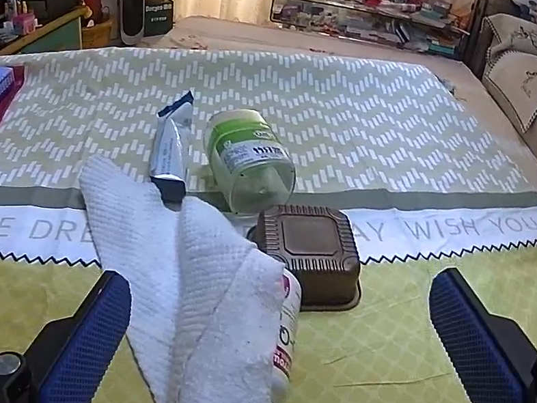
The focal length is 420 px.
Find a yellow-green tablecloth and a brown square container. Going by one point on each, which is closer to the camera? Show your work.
Yellow-green tablecloth: pixel (382, 401), depth: about 18.9 cm
Brown square container: pixel (310, 257), depth: about 23.2 cm
Depths: 18.9 < 23.2
Closer to the camera: yellow-green tablecloth
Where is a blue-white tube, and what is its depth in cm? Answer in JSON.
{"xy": [169, 148], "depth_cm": 30.9}
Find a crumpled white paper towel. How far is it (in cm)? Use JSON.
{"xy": [203, 332], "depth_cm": 17.0}
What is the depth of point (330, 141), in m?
0.388
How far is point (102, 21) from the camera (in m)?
2.162
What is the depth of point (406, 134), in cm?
42.0
